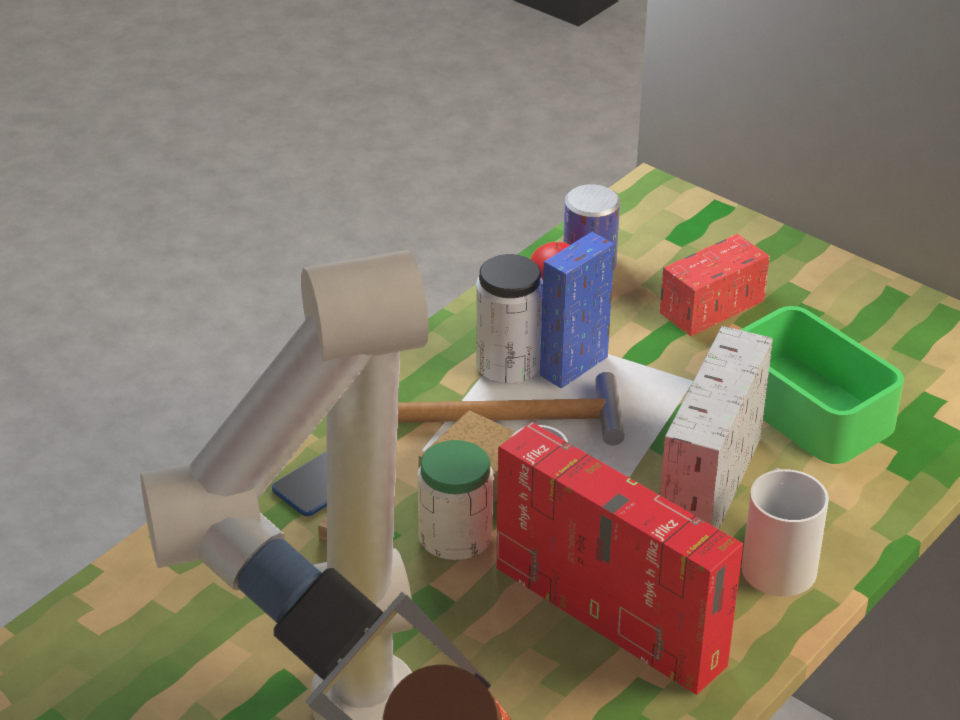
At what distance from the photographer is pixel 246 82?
15.864 feet

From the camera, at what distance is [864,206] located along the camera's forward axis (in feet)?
8.907

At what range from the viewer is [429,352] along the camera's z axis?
8.511 ft

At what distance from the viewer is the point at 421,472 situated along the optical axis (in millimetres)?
2249

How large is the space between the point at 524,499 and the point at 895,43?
81.9 cm

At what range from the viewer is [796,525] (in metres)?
2.188

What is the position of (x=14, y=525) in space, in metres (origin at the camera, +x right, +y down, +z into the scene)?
(-0.843, 0.300, 3.634)

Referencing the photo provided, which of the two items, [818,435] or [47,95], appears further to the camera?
[47,95]

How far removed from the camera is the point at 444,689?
1.522 m

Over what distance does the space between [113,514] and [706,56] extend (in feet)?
4.918

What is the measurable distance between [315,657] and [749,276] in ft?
3.712

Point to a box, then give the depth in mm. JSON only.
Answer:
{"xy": [717, 426], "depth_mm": 2241}

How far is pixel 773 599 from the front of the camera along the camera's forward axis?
225.3cm

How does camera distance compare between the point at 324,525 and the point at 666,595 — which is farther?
the point at 324,525

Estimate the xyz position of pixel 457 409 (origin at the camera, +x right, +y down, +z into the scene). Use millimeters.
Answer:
(-28, 61, 2470)

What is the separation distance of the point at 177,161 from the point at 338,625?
301.3 centimetres

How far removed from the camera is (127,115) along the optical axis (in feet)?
15.473

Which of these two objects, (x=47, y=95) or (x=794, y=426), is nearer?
(x=794, y=426)
